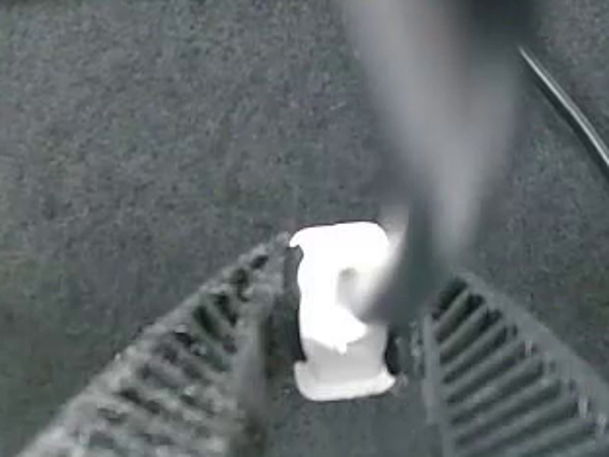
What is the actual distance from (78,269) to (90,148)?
0.031 meters

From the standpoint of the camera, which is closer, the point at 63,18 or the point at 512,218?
the point at 512,218

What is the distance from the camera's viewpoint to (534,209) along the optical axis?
210 mm

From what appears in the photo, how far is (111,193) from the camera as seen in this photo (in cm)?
22.7

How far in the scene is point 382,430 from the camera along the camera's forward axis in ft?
0.664

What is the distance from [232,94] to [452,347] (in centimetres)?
13.5

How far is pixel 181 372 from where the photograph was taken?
0.335 feet

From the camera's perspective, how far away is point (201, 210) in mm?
222

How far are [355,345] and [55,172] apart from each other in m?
0.132

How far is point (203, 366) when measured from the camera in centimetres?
10.4

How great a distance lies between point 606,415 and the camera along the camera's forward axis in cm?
9.2

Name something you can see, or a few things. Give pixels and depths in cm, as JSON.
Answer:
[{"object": "corded plug", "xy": [333, 352], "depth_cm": 12.2}]

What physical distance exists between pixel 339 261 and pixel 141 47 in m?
0.133

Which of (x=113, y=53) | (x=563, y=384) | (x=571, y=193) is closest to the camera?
(x=563, y=384)

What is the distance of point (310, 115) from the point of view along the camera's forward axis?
22.4 centimetres

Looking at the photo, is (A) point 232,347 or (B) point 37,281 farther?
(B) point 37,281

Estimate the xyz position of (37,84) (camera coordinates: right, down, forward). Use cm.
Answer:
(-6.9, -3.8, 23.8)

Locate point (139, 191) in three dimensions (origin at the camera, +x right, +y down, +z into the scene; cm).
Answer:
(-4.1, -0.9, 22.5)
